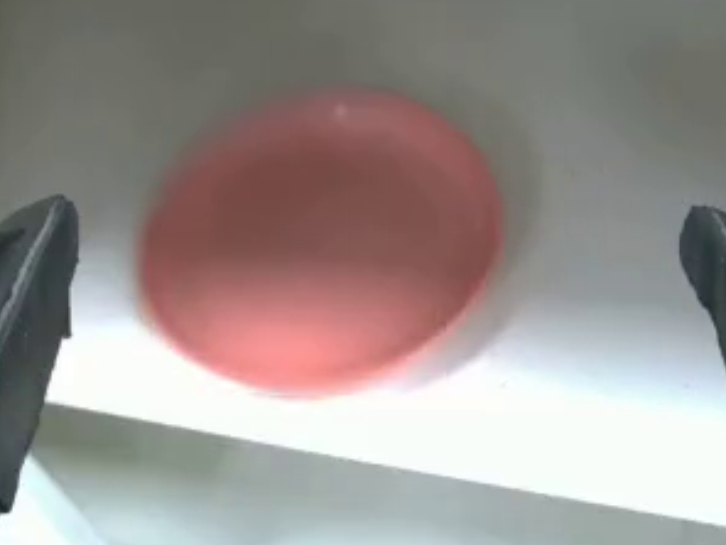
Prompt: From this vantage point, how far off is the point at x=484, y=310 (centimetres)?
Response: 38.9 cm

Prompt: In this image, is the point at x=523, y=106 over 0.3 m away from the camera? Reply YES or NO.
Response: YES

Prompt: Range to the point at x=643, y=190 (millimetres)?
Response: 429 mm

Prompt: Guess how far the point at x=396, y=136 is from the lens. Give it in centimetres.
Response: 41.6 cm

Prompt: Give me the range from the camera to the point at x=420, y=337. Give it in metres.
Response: 0.365 m

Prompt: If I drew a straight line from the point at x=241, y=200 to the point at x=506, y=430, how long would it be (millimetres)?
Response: 174 mm

